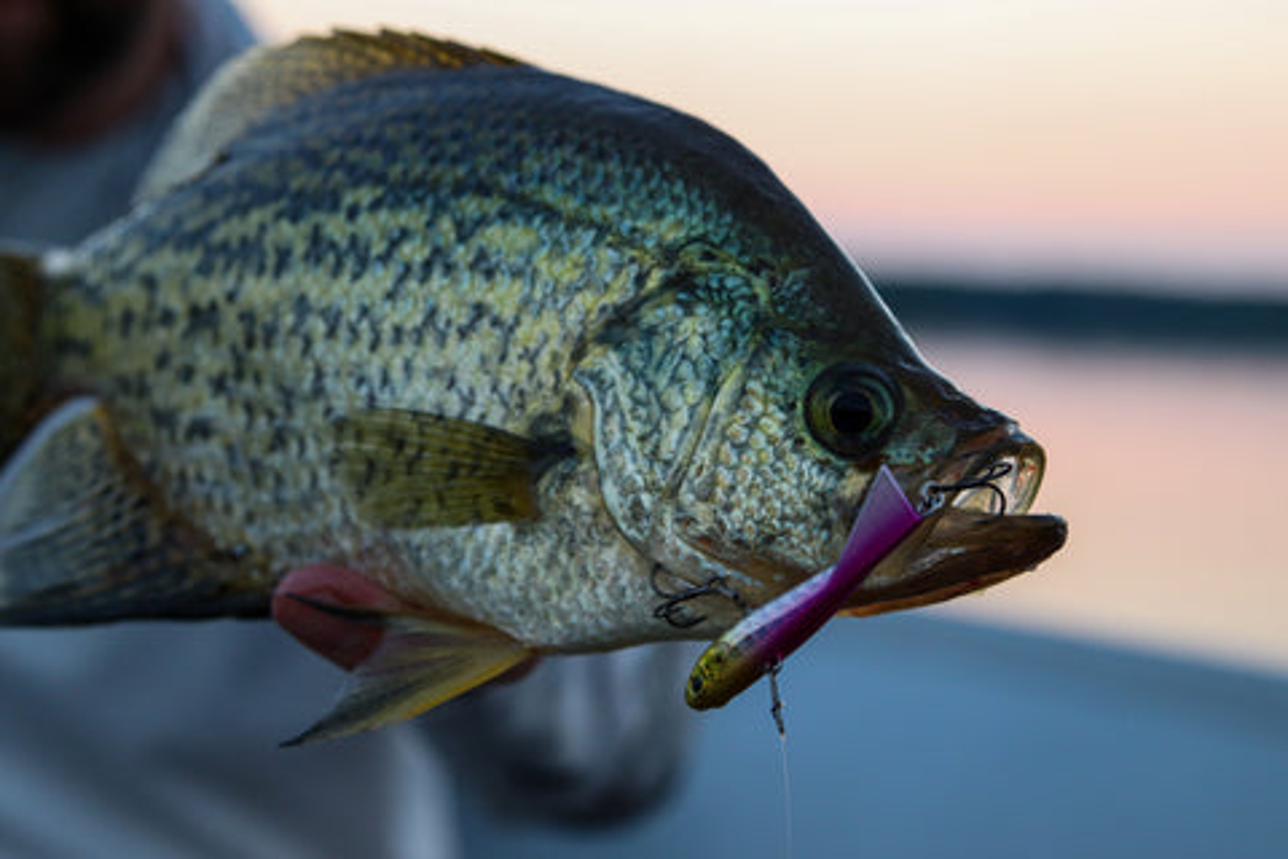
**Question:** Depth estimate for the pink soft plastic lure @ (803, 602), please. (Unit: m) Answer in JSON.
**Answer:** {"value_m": 0.310}

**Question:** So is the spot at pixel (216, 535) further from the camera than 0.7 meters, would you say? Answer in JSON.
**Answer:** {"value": false}

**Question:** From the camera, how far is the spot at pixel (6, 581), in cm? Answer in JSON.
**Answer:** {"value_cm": 39.3}

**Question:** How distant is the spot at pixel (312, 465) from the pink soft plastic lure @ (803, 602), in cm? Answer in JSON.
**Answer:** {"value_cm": 10.4}

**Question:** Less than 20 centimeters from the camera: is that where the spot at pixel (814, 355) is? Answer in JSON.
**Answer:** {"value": false}

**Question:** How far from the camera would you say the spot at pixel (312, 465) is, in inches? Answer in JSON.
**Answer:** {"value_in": 14.2}

